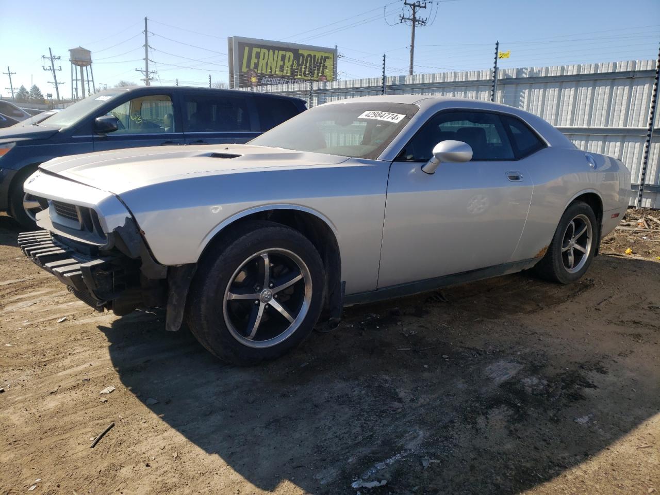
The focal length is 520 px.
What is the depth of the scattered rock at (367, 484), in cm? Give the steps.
Endpoints: (351, 485), (386, 484)
Actual size ≈ 14.6 cm
Apparent size = √((386 - 351)² + (485 - 484)²) = 35 px
Distance = focal length · actual size / apparent size = 520 · 14.6 / 35 = 216.9 cm
